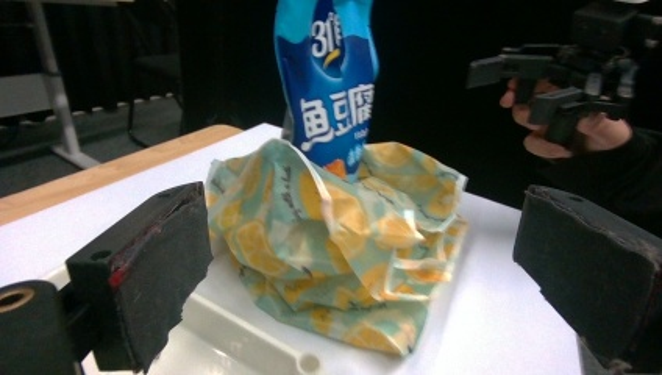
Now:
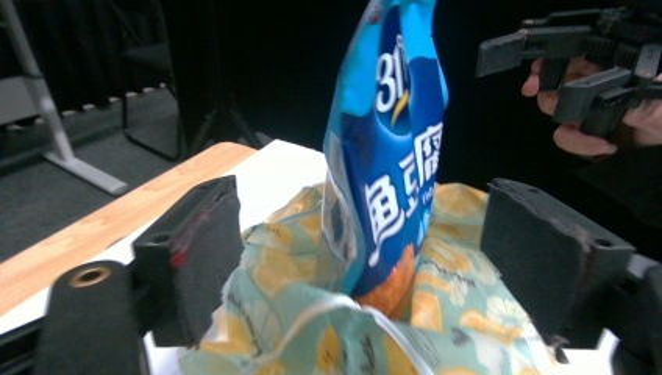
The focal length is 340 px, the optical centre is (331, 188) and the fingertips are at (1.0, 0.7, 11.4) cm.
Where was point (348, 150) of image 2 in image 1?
[286, 66]
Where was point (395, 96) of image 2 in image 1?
[327, 49]
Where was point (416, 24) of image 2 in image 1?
[353, 14]
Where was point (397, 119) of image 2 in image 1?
[328, 65]
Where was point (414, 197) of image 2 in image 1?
[343, 125]
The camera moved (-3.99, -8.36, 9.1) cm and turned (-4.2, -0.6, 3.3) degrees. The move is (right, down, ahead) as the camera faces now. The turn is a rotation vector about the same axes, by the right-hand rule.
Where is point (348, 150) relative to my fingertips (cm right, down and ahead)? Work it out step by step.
Same point in image 1: (286, 66)
Lens distortion: small
With the camera's turn undone = (286, 66) rotated by (4.2, 0.6, -3.3) degrees = (280, 40)
Parallax in y = 40 - 150 = -110 px
Pixels from centre = 40 - 188 = -148 px
Depth = (focal length × move down - pixels from centre × move ahead) / parallax = (340 × (-8.36) - (-148) × 9.1) / (-110) = (-2842.4 - (-1346.8)) / (-110) = -1495.6 / (-110) = 13.6 cm
Right of the camera = (x - centre x) × depth / focal length = (348 - 331) × 13.6 / 340 = 0.7 cm
Down from the camera = (y - centre y) × depth / focal length = (150 - 188) × 13.6 / 340 = -1.5 cm
From the fingertips = (right, down, depth) - fingertips = (0.7, -1.5, 13.6) - (1.0, 0.7, 11.4) = (-0.3, -2.2, 2.2) cm
If I closed now, would that point be between the fingertips? no
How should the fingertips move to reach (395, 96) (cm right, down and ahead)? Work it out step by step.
Same point in image 1: (327, 49)
Lens distortion: small
With the camera's turn undone = (327, 49) rotated by (4.2, 0.6, -3.3) degrees = (321, 19)
Parallax in y = 19 - 96 = -77 px
Pixels from centre = 19 - 188 = -169 px
Depth = (focal length × move down - pixels from centre × move ahead) / parallax = (340 × (-8.36) - (-169) × 9.1) / (-77) = (-2842.4 - (-1537.9)) / (-77) = -1304.5 / (-77) = 16.9 cm
Right of the camera = (x - centre x) × depth / focal length = (395 - 331) × 16.9 / 340 = 3.2 cm
Down from the camera = (y - centre y) × depth / focal length = (96 - 188) × 16.9 / 340 = -4.6 cm
From the fingertips = (right, down, depth) - fingertips = (3.2, -4.6, 16.9) - (1.0, 0.7, 11.4) = (2.2, -5.3, 5.5) cm
If I closed now, would that point be between the fingertips? no
